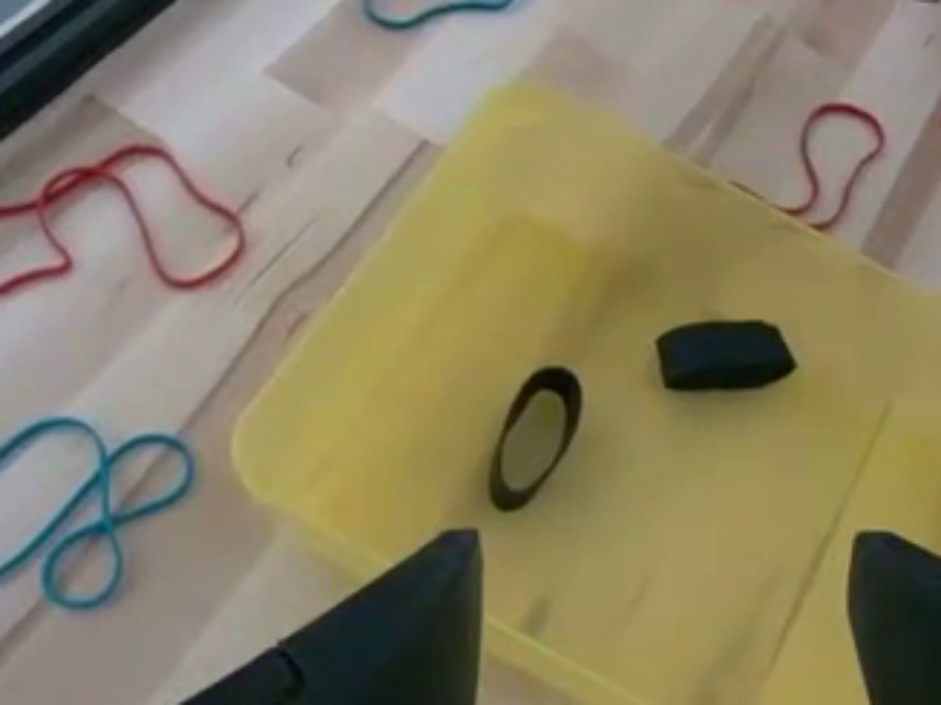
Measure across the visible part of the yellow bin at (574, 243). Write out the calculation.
Physical size ≈ 19.1 cm
Edges: (555, 684), (802, 229)
Size in the image = √((802 - 555)² + (684 - 229)²) = 518 px
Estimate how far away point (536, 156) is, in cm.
37.7
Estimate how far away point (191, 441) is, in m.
0.33
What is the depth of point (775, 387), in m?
0.39
